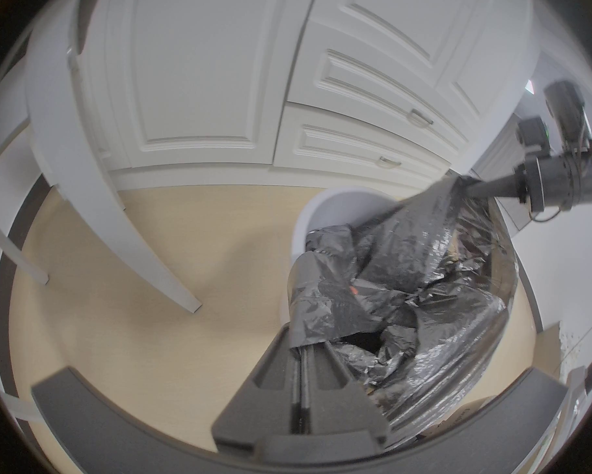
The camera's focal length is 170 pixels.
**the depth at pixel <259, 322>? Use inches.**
11.9 inches or so.

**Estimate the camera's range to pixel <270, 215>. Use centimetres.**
Approximately 46.2 centimetres.

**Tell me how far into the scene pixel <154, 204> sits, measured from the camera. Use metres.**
About 0.386 metres.

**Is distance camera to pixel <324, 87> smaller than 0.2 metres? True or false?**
False.

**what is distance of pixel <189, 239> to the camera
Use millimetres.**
Looks like 361 millimetres.

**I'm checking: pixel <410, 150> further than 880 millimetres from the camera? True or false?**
False.

